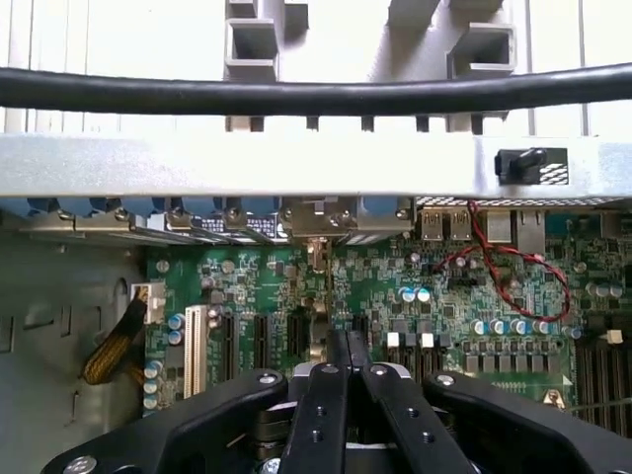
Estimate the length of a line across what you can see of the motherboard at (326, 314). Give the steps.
Real size ≈ 29.5 cm
Edges: (165, 316), (623, 311)
Size in pixels = sqrt((623 - 165)^2 + (316 - 311)^2) = 458 px
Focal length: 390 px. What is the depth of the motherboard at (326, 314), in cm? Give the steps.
Distance = focal length * real size / size in pixels = 390 * 29.5 / 458 = 25.1 cm
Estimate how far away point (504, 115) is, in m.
0.277
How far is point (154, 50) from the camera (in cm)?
27.3
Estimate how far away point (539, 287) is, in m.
0.250
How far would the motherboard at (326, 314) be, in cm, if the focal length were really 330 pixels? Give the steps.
Distance = focal length * real size / size in pixels = 330 * 29.5 / 458 = 21.3 cm
